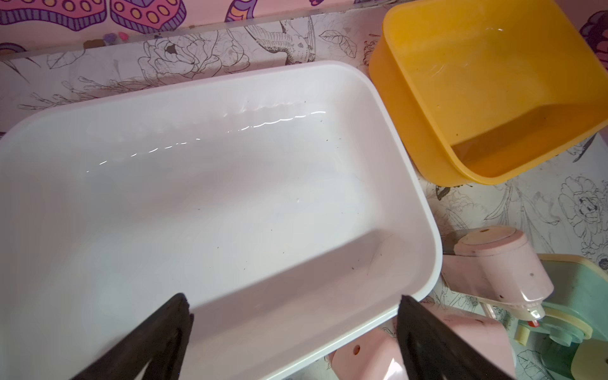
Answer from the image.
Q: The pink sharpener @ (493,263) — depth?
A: About 208 mm from the camera.
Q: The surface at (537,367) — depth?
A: About 270 mm from the camera.
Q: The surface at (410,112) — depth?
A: About 251 mm from the camera.
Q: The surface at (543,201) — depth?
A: About 328 mm from the camera.
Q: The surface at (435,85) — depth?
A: About 334 mm from the camera.
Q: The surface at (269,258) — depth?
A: About 241 mm from the camera.
